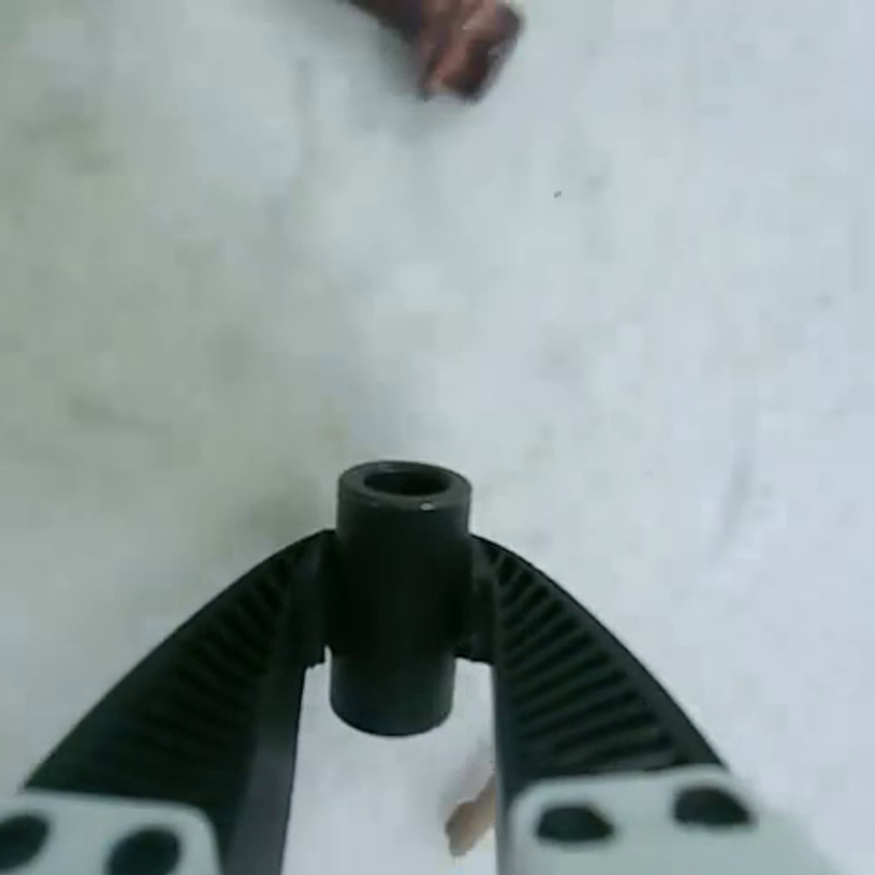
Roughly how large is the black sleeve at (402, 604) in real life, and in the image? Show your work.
Actual size ≈ 4.1 cm
Opposite edges: (392, 736), (414, 462)
Size in pixels = sqrt((414 - 392)^2 + (736 - 462)^2) = 275 px
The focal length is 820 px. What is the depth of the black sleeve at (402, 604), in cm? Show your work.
Depth = focal length * actual size / size in pixels = 820 * 4.1 / 275 = 12.2 cm
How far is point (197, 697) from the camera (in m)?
0.094
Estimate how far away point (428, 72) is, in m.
0.137
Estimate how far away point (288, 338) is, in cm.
14.6
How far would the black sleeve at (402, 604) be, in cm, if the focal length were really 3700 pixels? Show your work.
Depth = focal length * actual size / size in pixels = 3700 * 4.1 / 275 = 55.2 cm
